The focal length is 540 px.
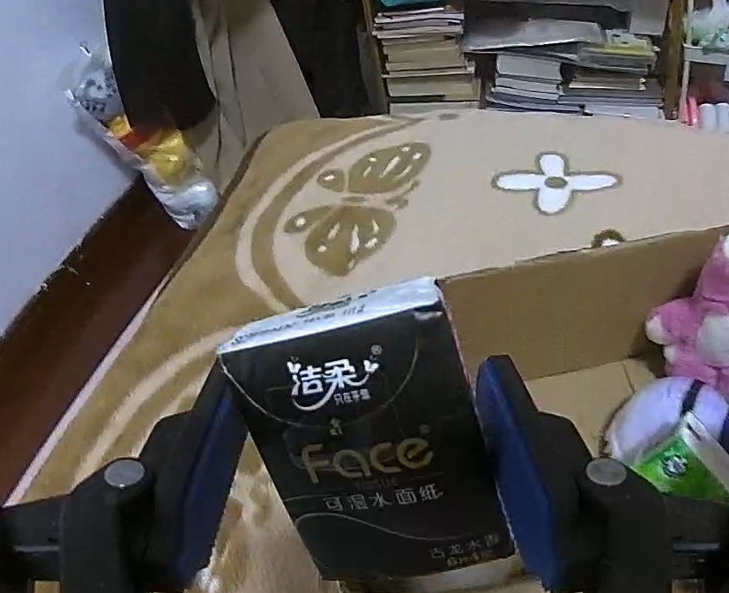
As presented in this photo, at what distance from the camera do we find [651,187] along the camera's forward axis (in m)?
0.440

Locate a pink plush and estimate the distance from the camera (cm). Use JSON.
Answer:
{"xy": [725, 314], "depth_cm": 23.8}

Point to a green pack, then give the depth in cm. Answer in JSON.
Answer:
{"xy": [690, 455], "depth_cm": 19.9}

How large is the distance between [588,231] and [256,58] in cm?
88.4

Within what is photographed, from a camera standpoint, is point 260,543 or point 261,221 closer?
point 260,543

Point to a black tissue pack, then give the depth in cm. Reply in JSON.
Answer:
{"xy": [373, 429], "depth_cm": 10.3}

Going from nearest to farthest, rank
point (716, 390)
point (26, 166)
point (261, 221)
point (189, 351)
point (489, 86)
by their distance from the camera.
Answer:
point (716, 390) < point (189, 351) < point (261, 221) < point (26, 166) < point (489, 86)

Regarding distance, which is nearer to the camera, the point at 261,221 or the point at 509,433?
the point at 509,433

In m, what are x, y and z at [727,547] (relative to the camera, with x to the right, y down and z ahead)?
(0.055, 0.041, 0.063)

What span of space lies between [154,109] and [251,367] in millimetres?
1063

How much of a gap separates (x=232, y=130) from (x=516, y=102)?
64.2cm

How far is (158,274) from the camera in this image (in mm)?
1226

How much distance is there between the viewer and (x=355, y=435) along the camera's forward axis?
0.104m

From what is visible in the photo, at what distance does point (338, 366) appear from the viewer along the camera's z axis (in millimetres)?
100

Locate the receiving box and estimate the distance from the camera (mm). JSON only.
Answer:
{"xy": [558, 305], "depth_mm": 279}

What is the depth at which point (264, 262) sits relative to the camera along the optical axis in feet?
1.570

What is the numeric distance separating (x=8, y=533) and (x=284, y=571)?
24.3 cm

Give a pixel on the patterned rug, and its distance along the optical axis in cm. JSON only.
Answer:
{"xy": [461, 173], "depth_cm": 50.1}

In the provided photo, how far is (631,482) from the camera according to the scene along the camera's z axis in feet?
0.245

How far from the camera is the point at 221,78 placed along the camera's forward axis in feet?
3.484

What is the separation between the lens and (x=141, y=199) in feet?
4.231

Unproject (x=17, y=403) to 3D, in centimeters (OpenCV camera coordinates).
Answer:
(-74.5, 25.5, 99.1)
